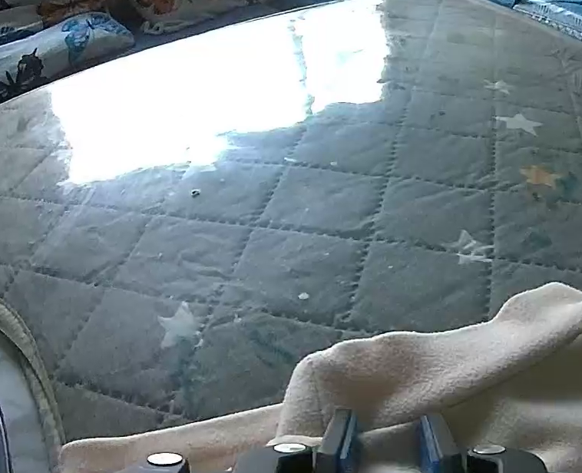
Q: quilted grey table cover visible? Answer yes or no.
A: yes
